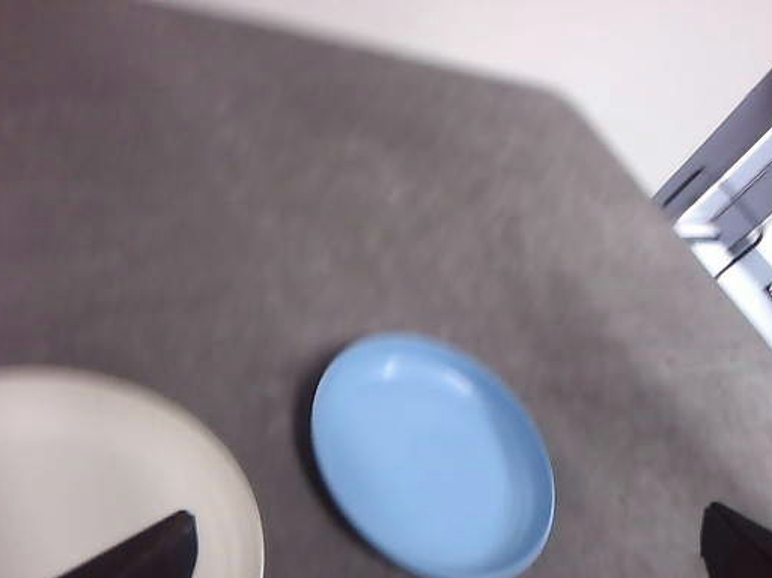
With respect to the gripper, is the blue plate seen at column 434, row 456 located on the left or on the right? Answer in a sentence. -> To center on the blue plate seen at column 434, row 456, the arm must translate left.
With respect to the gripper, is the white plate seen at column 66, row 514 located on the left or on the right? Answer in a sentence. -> To center on the white plate seen at column 66, row 514, the arm must translate left.
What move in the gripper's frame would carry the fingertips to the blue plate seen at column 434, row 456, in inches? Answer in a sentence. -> Using the gripper's own axes, the move from the fingertips to the blue plate seen at column 434, row 456 is 0.6 in to the left, 6.8 in down and 13.6 in forward.
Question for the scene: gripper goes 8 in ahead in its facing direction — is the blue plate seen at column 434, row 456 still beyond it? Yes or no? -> Yes.
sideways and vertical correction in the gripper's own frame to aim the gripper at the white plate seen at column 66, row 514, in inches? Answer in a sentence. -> The in-plane displacement from the gripper axis to the white plate seen at column 66, row 514 amounts to 7.9 in to the left and 5.1 in down.
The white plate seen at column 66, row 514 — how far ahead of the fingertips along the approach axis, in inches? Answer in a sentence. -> Along the gripper's pointing direction, the white plate seen at column 66, row 514 lies ahead of the fingertips by 8.0 in.
